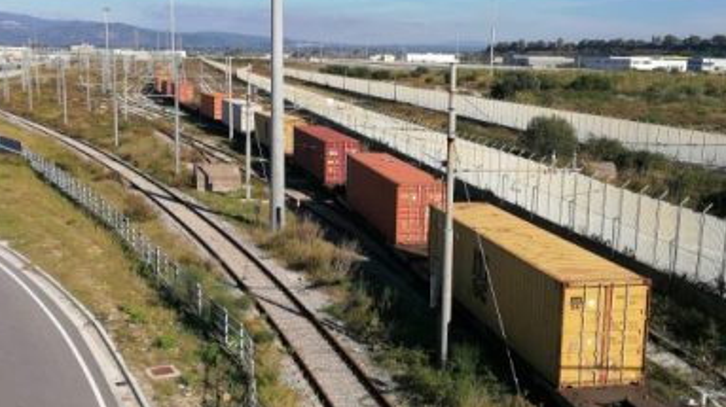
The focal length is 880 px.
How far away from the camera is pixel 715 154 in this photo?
157 feet

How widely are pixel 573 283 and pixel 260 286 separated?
13.4 metres

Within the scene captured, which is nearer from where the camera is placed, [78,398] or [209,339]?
[78,398]

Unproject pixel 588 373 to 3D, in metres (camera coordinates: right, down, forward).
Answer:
(4.52, 3.42, 17.75)

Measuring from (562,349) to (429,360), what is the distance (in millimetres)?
4728

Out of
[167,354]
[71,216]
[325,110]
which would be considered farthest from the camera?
[325,110]

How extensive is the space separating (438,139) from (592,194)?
2037 cm

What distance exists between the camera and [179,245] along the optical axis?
33580 mm

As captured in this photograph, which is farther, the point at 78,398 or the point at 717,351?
the point at 717,351

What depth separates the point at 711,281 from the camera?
2573cm

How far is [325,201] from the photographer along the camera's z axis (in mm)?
43893

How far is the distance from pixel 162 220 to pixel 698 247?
75.1 feet

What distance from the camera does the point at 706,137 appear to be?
165 feet

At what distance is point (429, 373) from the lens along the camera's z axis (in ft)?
66.0

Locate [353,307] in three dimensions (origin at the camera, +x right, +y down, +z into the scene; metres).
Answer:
(-0.28, 3.03, 25.65)

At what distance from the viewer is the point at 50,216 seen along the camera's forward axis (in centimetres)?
3940

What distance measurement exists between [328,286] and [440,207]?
4.71 m

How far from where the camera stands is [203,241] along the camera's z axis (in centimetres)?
3449

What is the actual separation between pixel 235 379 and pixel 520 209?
57.1ft

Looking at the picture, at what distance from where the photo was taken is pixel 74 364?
2068cm

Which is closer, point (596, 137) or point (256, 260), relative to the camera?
point (256, 260)

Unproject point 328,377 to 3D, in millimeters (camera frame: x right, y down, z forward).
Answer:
(-792, 4044, 20496)

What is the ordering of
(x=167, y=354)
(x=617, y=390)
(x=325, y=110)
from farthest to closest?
(x=325, y=110), (x=167, y=354), (x=617, y=390)
